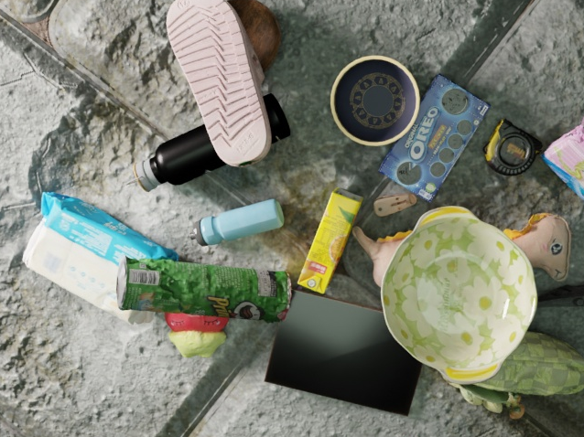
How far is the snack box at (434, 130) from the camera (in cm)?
110.2
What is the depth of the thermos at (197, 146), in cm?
111.8
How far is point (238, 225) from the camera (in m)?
1.124
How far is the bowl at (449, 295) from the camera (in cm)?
105.2
